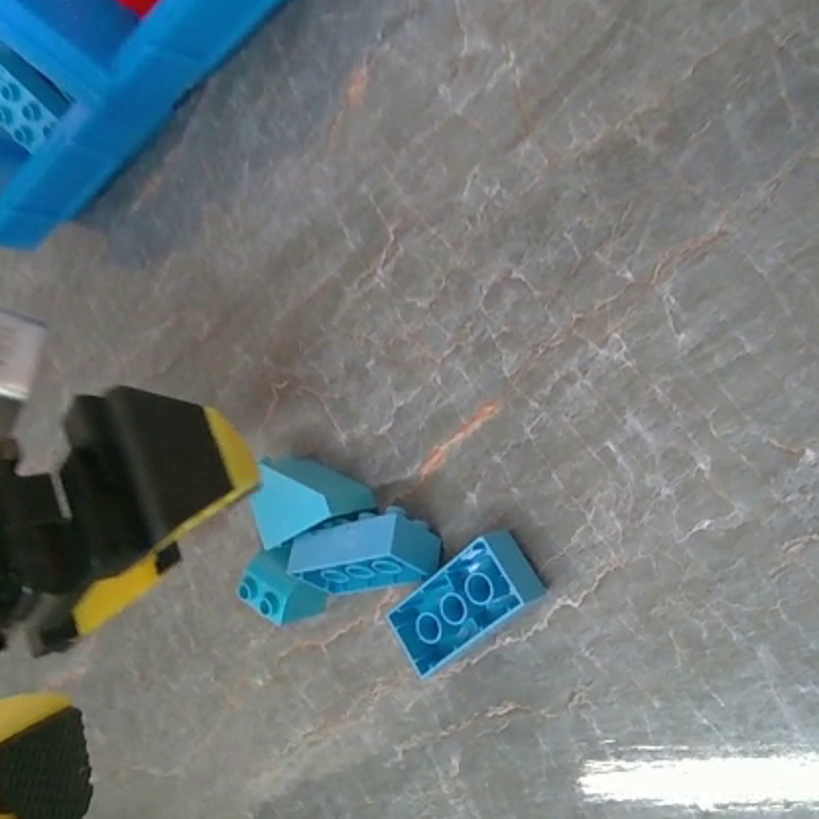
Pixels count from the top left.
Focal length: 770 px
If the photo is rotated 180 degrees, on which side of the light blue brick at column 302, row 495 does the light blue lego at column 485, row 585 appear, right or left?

left

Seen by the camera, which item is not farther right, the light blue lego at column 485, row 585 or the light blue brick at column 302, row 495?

the light blue brick

